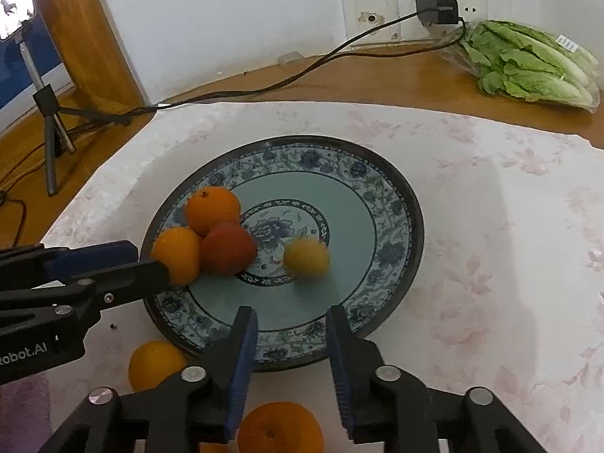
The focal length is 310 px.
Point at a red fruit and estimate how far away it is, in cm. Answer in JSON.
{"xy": [229, 250], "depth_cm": 16.7}
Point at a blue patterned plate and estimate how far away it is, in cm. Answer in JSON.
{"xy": [330, 189], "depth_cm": 21.1}
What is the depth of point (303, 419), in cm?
10.6
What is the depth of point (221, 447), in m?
0.110
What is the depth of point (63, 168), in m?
0.377
